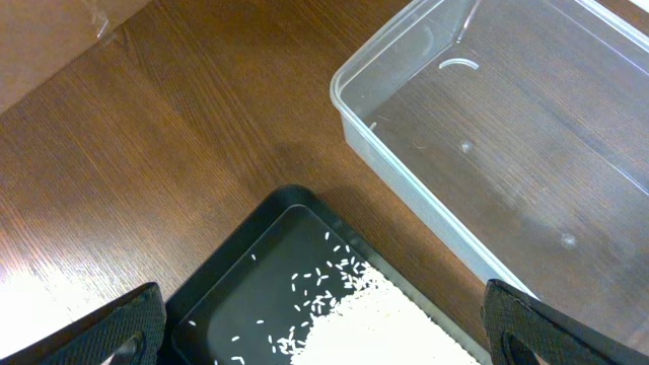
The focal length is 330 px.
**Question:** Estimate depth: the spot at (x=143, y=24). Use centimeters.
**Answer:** Approximately 36.5 cm.

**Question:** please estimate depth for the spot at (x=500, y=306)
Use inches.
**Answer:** Depth: 3.4 in.

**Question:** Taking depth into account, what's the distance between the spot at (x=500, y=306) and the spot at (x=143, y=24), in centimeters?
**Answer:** Straight line: 43.0 cm.

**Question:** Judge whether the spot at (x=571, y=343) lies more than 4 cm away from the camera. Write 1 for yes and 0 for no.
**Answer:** 1

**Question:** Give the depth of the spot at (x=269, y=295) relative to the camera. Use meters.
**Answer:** Roughly 0.287 m from the viewpoint.

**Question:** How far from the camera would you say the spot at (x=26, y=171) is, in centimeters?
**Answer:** Around 33.0 cm.

